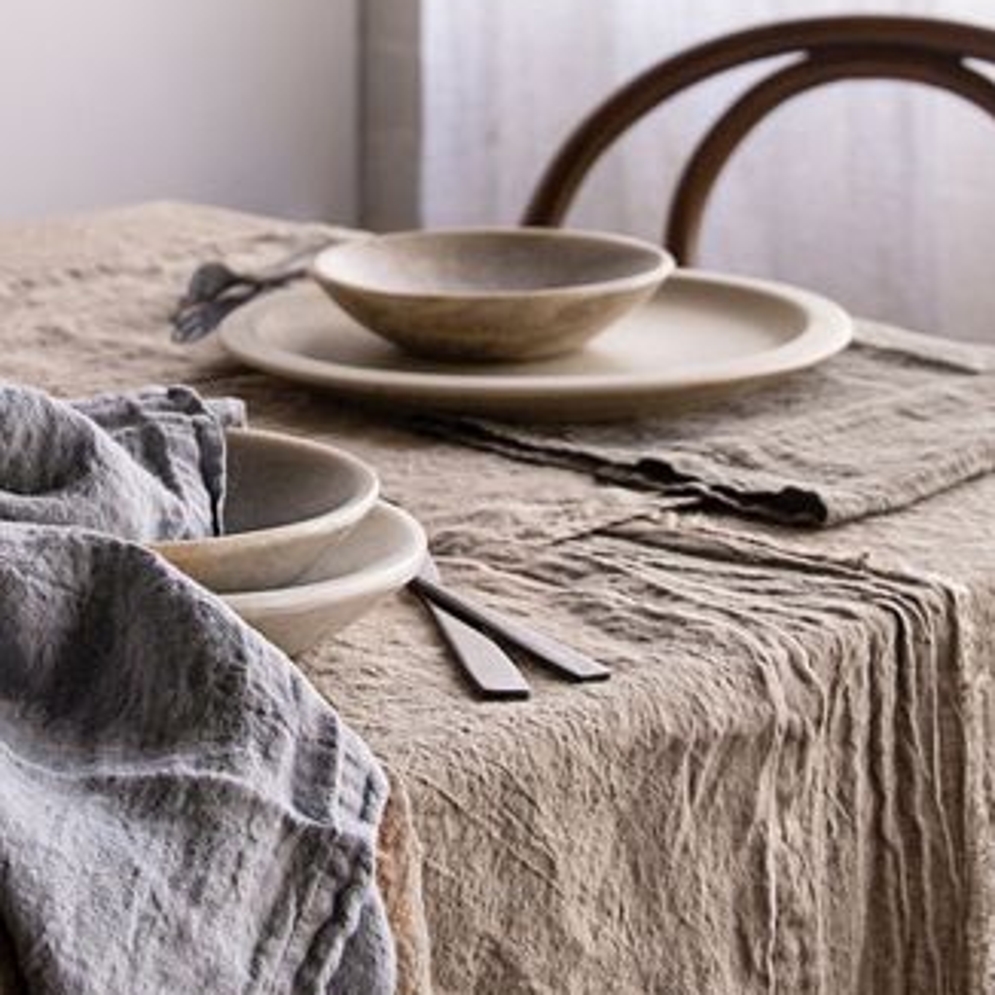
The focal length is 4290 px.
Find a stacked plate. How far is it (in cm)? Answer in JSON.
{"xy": [526, 325], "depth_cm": 189.2}
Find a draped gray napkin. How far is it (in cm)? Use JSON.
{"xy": [111, 846], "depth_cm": 141.4}
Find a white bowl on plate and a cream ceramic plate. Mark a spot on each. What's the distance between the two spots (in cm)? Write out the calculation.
White bowl on plate: pixel (489, 288), depth: about 200.5 cm
Cream ceramic plate: pixel (575, 379), depth: about 186.0 cm
Offset in the image plane: about 5.7 cm
Depth offset = 200.5 - 186.0 = 14.5 cm
Distance = sqrt(offset in the image plane^2 + depth offset^2) = sqrt(5.7^2 + 14.5^2) = 15.6 cm
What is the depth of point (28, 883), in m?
1.384
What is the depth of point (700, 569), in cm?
168.2
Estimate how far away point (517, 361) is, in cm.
191.3
